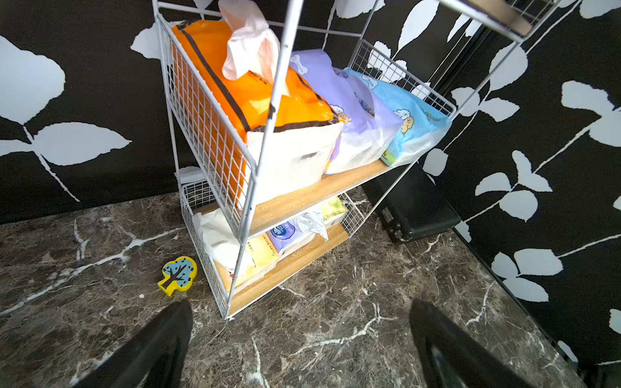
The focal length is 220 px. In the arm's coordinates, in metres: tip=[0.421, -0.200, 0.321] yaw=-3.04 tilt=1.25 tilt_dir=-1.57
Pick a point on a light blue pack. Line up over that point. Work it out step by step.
Light blue pack: pixel (409, 124)
Spot straight below the gripper: (238, 378)
Gap right in the image ≈ 0.135 m
Gap up in the image ≈ 0.208 m
Image right, in the arm's axes = (cos(yaw), sin(yaw)) = (cos(-3.04), sin(-3.04)) = (-0.995, -0.101)
Image up, in the arm's axes = (-sin(yaw), cos(yaw)) = (0.101, -0.995)
Move = gap right × image right + gap up × image up = 0.135 × (-0.995, -0.101) + 0.208 × (0.101, -0.995) = (-0.113, -0.221) m
New position = tip + move = (0.421, -0.200) + (-0.113, -0.221) = (0.308, -0.421) m
Length of the move = √((-0.113)² + (-0.221)²) = 0.248 m
Lined up to begin with (within 0.02 m)? 0.248 ≥ 0.02, so no
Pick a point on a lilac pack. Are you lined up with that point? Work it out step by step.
Lilac pack: pixel (349, 111)
Spot straight below the gripper: (238, 378)
Gap right in the image ≈ 0.043 m
Gap up in the image ≈ 0.171 m
Image right, in the arm's axes = (cos(yaw), sin(yaw)) = (cos(-3.04), sin(-3.04)) = (-0.995, -0.101)
Image up, in the arm's axes = (-sin(yaw), cos(yaw)) = (0.101, -0.995)
Move = gap right × image right + gap up × image up = 0.043 × (-0.995, -0.101) + 0.171 × (0.101, -0.995) = (-0.026, -0.174) m
New position = tip + move = (0.421, -0.200) + (-0.026, -0.174) = (0.395, -0.374) m
Length of the move = √((-0.026)² + (-0.174)²) = 0.176 m
Lined up (within 0.02 m)? 0.176 ≥ 0.02, so no
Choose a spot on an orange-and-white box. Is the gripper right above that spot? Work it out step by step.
Orange-and-white box: pixel (235, 83)
Spot straight below the gripper: (238, 378)
Gap right in the image ≈ -0.058 m
Gap up in the image ≈ 0.123 m
Image right, in the arm's axes = (cos(yaw), sin(yaw)) = (cos(-3.04), sin(-3.04)) = (-0.995, -0.101)
Image up, in the arm's axes = (-sin(yaw), cos(yaw)) = (0.101, -0.995)
Move = gap right × image right + gap up × image up = -0.058 × (-0.995, -0.101) + 0.123 × (0.101, -0.995) = (0.070, -0.117) m
New position = tip + move = (0.421, -0.200) + (0.070, -0.117) = (0.491, -0.317) m
Length of the move = √(0.070² + (-0.117)²) = 0.136 m
Lined up (within 0.02 m)? 0.136 ≥ 0.02, so no
